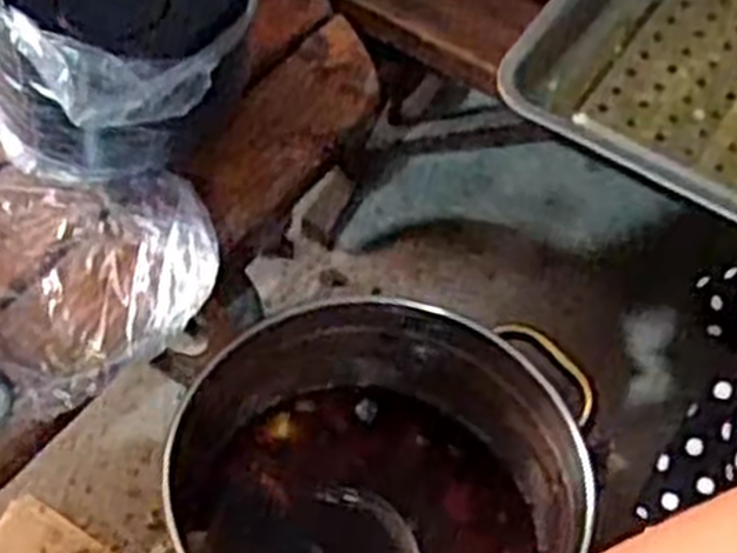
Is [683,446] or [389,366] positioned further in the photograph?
[389,366]

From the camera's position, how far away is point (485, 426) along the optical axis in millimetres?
988

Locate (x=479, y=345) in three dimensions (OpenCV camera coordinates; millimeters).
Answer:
(89, 58, 925)

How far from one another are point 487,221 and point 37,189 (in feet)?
2.24

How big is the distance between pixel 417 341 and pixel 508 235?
1.575 ft

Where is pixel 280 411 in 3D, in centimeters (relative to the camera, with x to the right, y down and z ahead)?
(-8.1, 12.5, 100.5)

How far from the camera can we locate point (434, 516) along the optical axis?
94.7 cm

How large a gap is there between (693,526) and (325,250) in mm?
1012

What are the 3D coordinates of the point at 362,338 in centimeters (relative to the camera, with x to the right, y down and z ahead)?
(-0.6, 5.4, 94.3)

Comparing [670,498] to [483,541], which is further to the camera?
[483,541]

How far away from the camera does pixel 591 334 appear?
4.392 ft

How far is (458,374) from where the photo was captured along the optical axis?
0.96 meters

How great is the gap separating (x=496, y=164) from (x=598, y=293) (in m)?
0.21

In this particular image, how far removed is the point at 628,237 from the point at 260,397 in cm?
56.5

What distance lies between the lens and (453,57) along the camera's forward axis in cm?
102.4

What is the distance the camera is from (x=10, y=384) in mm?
764

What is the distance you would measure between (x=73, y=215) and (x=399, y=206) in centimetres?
61.3

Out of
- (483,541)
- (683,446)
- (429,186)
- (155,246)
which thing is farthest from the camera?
(429,186)

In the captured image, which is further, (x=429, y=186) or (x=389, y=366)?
(x=429, y=186)

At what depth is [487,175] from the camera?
56.87 inches

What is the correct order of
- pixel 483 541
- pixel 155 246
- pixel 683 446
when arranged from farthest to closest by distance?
pixel 483 541
pixel 155 246
pixel 683 446

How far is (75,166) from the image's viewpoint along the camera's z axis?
85.2 centimetres

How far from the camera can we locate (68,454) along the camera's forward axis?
1.17 m
